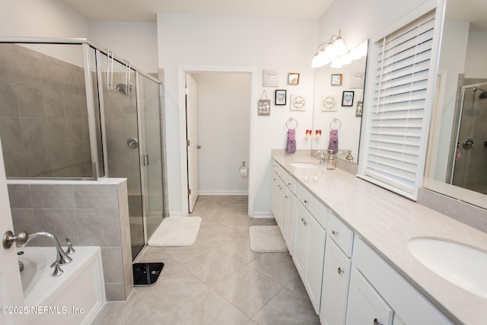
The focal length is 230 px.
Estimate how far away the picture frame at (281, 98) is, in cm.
308.6
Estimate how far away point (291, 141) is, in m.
3.13
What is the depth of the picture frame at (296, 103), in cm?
311.9
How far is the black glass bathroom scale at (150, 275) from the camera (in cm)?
209.0
